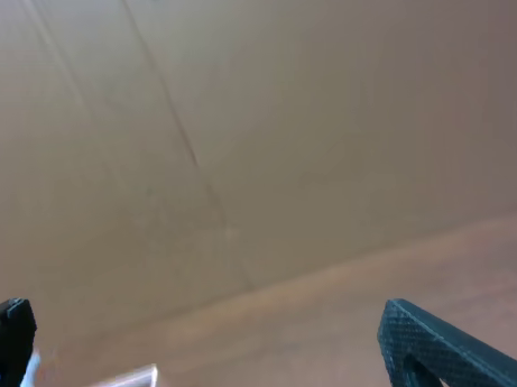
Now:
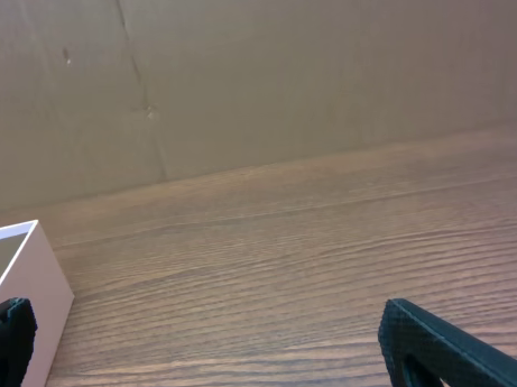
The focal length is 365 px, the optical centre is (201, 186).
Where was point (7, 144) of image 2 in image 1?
[108, 274]
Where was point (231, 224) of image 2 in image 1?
[327, 337]
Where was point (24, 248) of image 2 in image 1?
out of view
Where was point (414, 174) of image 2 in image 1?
[511, 259]
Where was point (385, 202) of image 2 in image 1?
[486, 298]
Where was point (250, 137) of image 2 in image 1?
[327, 237]
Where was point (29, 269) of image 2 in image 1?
out of view
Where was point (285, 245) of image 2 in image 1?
hidden
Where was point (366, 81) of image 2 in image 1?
[432, 168]
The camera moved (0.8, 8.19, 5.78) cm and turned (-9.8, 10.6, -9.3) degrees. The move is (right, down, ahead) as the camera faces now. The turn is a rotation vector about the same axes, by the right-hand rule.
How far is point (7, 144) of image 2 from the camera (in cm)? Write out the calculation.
In image 1: (108, 274)
Lens distortion: small
With the camera's turn undone = (108, 274) rotated by (9.8, -10.6, 9.3) degrees = (26, 191)
Shift in y = 191 − 144 = 47 px
Pixels from centre = 191 − 186 = 5 px
Depth = (focal length × move down − pixels from centre × move ahead) / shift = (365 × 8.19 − 5 × 5.78) / 47 = (2989.35 − 28.9) / 47 = 2960.45 / 47 = 63.0 cm
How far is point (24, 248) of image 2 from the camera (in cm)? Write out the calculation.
In image 1: out of view, so can't triangulate
Estimated depth ≈ 32.3 cm
